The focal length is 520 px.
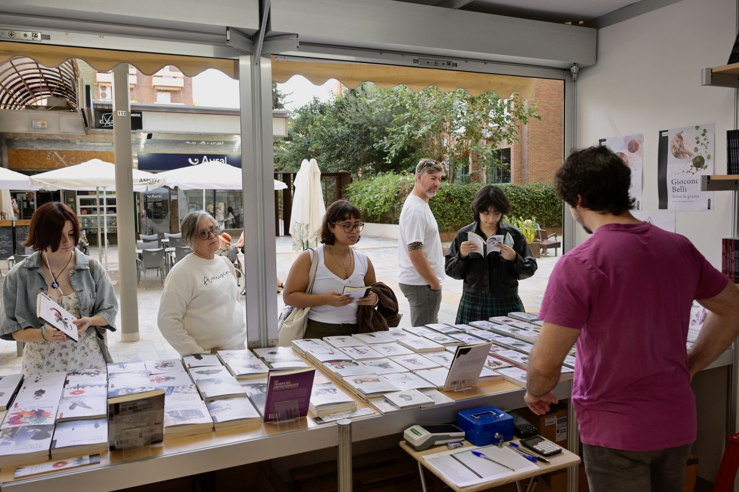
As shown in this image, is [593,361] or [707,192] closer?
[593,361]

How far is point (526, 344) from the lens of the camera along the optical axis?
2.98 meters

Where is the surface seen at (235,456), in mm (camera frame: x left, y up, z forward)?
(466, -732, 1817)

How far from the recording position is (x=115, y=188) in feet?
20.4

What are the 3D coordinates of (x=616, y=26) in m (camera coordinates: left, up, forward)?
(-1.76, 1.57, 3.74)

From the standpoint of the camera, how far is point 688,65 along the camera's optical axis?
3311 mm

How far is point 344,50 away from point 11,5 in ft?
5.67

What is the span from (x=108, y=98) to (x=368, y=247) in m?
9.44

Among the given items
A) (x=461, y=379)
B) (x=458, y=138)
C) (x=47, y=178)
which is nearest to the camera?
(x=461, y=379)

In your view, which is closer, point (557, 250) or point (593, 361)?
point (593, 361)

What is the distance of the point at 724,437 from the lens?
327 centimetres

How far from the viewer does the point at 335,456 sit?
2868 mm

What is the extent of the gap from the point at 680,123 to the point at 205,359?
3.23 meters

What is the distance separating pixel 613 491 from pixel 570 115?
3.23 meters

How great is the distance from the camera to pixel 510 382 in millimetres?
2455

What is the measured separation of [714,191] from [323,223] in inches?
93.6

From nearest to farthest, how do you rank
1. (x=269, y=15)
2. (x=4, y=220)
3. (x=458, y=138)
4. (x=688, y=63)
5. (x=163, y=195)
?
(x=269, y=15)
(x=688, y=63)
(x=4, y=220)
(x=163, y=195)
(x=458, y=138)

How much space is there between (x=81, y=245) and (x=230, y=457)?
22.9ft

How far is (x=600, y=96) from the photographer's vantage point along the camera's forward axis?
154 inches

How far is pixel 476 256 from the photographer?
3511mm

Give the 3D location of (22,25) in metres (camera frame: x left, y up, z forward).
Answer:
(1.70, 1.08, 2.50)

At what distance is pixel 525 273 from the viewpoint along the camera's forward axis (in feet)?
11.5

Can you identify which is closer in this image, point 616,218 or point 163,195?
point 616,218
